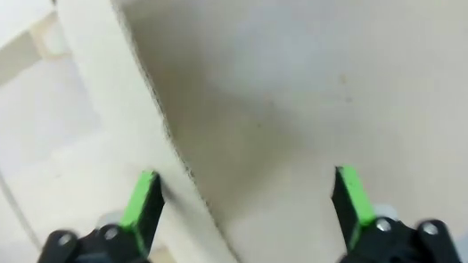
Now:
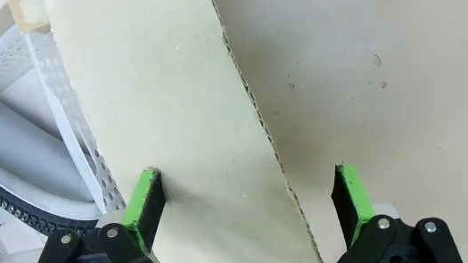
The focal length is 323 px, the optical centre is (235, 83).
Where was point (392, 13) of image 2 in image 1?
[356, 39]
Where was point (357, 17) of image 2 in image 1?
[325, 43]
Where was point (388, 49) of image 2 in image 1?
[352, 69]
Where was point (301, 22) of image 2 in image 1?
[279, 48]
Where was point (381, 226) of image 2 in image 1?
on the gripper
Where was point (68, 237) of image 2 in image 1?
on the gripper
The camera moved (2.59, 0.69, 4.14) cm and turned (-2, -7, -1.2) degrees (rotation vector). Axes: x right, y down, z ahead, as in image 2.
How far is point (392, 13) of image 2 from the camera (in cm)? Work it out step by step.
Match in image 1: (356, 39)
Lens distortion: too large to triangulate
Estimated depth ≈ 25.0 cm
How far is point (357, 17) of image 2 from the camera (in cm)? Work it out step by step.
Match in image 1: (325, 43)
Lens distortion: too large to triangulate
Estimated depth ≈ 25.5 cm
